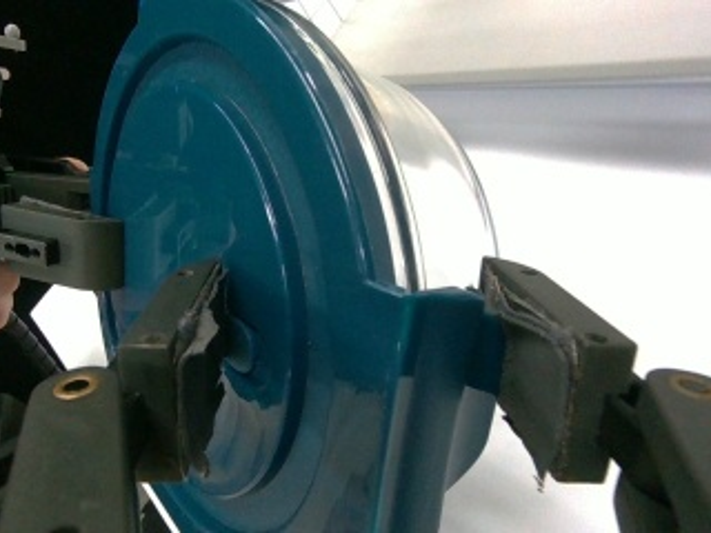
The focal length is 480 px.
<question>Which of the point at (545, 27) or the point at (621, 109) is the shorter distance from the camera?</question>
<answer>The point at (621, 109).</answer>
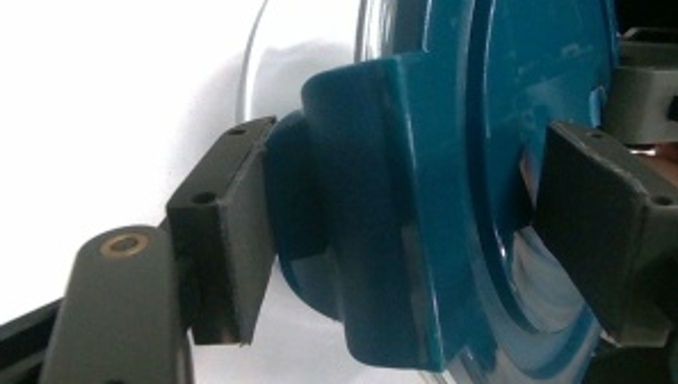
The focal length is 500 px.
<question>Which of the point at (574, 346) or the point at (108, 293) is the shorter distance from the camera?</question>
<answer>The point at (108, 293).</answer>
